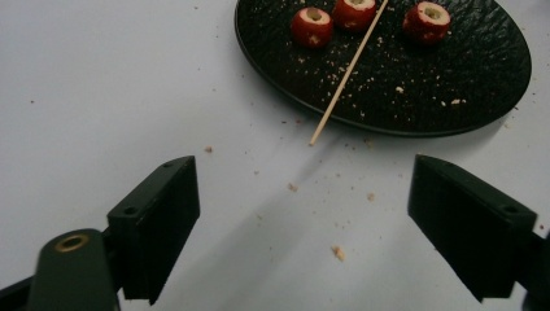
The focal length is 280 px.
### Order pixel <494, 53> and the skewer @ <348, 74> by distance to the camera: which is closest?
skewer @ <348, 74>

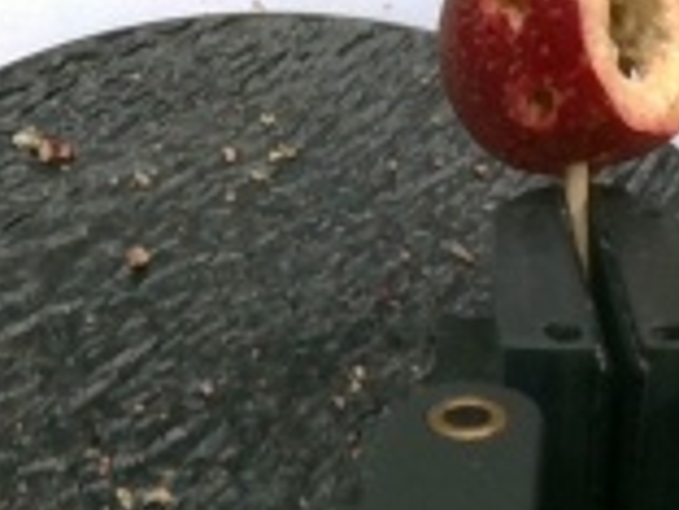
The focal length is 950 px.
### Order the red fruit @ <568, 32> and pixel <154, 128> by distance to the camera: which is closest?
red fruit @ <568, 32>

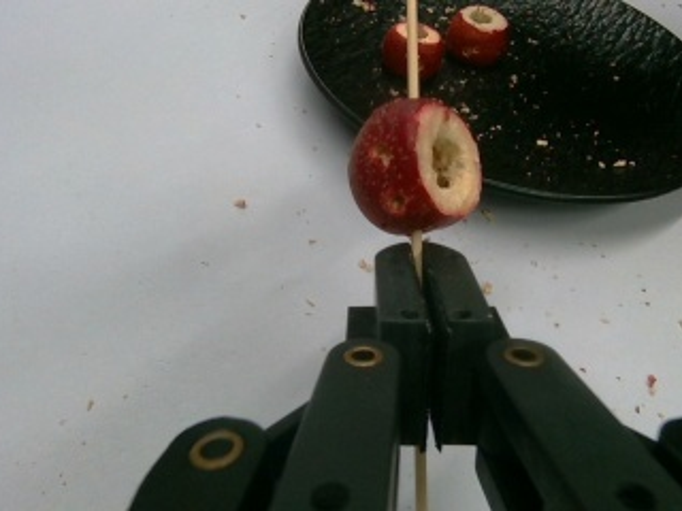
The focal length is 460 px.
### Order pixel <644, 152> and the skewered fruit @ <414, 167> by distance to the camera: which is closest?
skewered fruit @ <414, 167>

